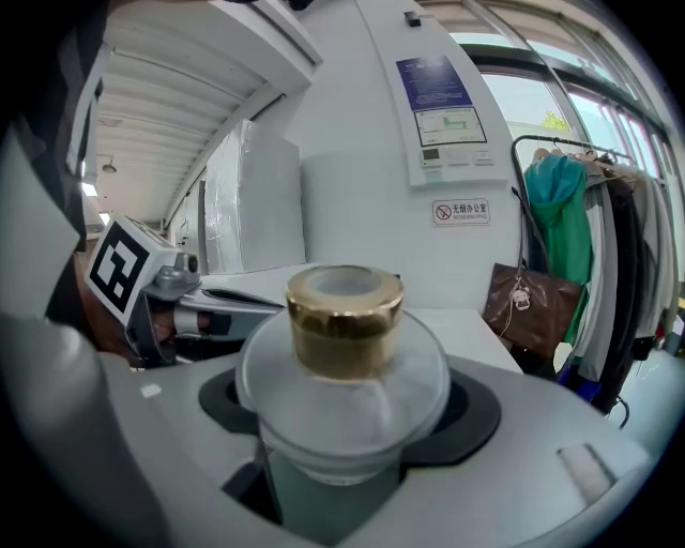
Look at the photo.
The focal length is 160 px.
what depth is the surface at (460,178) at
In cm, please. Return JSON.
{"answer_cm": 50.3}
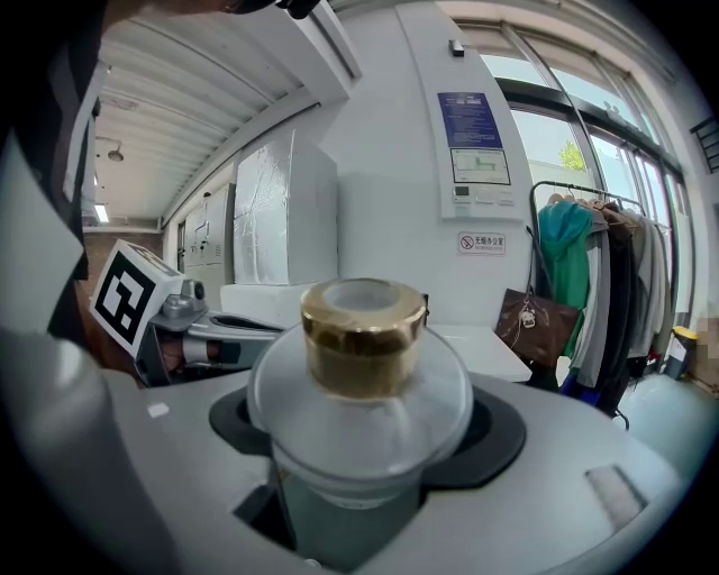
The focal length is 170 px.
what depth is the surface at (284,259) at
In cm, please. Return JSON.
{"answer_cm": 58.7}
